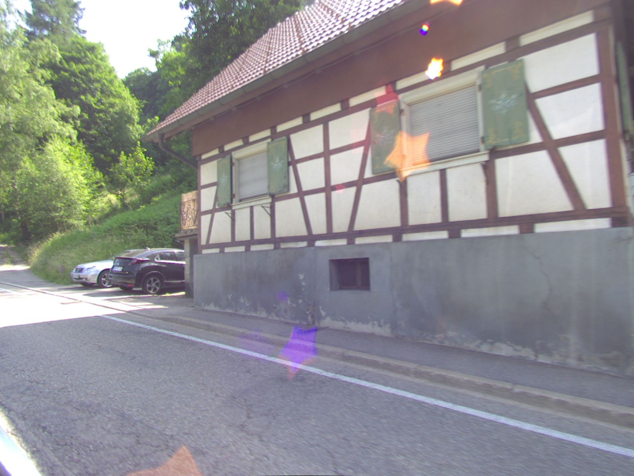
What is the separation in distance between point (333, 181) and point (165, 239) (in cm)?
1406

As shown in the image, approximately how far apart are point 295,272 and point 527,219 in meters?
3.74

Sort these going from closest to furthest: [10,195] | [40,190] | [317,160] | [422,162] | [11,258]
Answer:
1. [422,162]
2. [317,160]
3. [40,190]
4. [11,258]
5. [10,195]

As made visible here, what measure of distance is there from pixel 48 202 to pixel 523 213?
34.2m

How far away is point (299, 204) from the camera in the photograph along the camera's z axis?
713 centimetres

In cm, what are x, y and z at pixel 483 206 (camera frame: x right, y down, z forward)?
(213, -40, 512)

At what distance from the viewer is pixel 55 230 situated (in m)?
36.5

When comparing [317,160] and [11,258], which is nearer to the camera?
[317,160]

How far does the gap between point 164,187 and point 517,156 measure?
36.3 meters

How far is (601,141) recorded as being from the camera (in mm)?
4407

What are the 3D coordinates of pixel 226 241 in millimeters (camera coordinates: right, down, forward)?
(-1955, 78, 8459)

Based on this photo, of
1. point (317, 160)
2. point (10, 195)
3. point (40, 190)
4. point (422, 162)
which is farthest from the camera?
point (10, 195)

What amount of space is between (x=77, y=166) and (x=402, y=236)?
39435mm

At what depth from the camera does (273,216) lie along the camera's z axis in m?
7.53

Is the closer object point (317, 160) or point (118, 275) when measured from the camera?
point (317, 160)

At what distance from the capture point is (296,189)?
725 centimetres

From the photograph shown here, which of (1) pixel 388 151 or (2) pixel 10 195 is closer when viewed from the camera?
(1) pixel 388 151

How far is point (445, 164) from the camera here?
5.52 metres

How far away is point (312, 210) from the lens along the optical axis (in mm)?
6956

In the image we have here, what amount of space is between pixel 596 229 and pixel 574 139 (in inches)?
39.2

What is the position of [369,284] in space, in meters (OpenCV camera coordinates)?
(0.87, 0.76, 6.63)

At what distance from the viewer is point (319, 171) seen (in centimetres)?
687

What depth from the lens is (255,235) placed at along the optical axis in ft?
25.8
